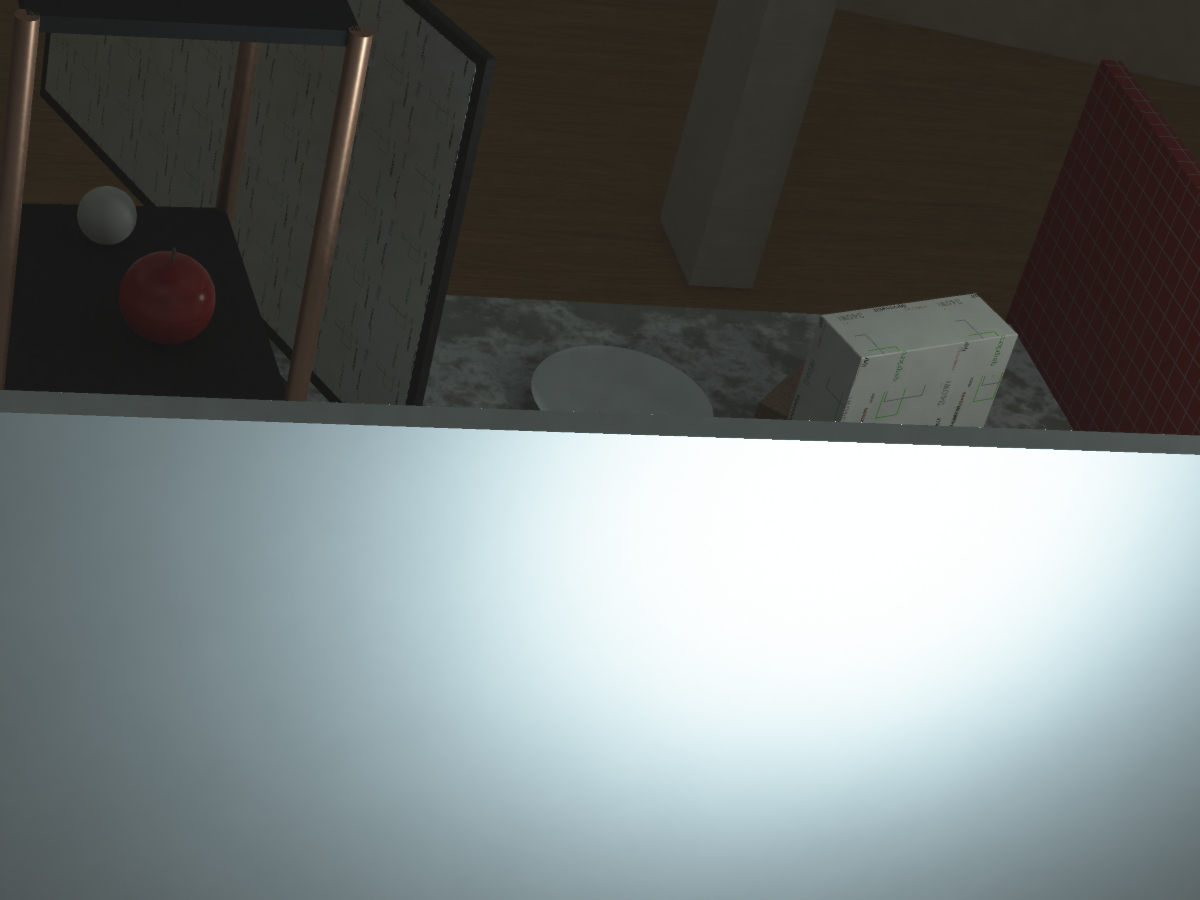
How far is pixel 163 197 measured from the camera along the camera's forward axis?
6.780 feet

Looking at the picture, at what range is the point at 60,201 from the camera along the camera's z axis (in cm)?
359.7

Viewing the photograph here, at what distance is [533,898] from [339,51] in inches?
23.86

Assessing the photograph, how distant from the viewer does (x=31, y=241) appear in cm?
174.2

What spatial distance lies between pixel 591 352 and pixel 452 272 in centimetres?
141.6

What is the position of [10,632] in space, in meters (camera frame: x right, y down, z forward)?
(-0.334, 0.103, 1.456)

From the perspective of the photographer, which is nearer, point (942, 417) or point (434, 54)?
point (434, 54)

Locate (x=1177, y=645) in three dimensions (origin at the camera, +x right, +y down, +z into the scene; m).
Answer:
(0.379, 0.128, 1.685)

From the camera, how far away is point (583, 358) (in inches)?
89.33

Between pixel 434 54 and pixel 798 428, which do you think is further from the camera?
pixel 434 54

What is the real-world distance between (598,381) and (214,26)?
85.0cm

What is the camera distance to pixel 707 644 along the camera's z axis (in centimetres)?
158.7

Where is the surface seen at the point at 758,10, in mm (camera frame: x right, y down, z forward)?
(218, -604, 3535)

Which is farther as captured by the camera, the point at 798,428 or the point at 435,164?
the point at 435,164

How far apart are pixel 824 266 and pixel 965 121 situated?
63.3 cm

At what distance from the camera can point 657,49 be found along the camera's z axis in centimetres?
436.3

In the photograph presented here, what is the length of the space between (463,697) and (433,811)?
98 millimetres

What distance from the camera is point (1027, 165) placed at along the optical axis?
14.152 feet

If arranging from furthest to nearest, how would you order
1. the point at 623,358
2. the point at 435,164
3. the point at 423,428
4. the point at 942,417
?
1. the point at 623,358
2. the point at 942,417
3. the point at 435,164
4. the point at 423,428

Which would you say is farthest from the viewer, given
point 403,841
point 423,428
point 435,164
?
point 435,164

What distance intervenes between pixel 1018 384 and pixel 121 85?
0.882 meters

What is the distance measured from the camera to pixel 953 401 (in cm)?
209.7

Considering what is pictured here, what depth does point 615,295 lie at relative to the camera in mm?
3712
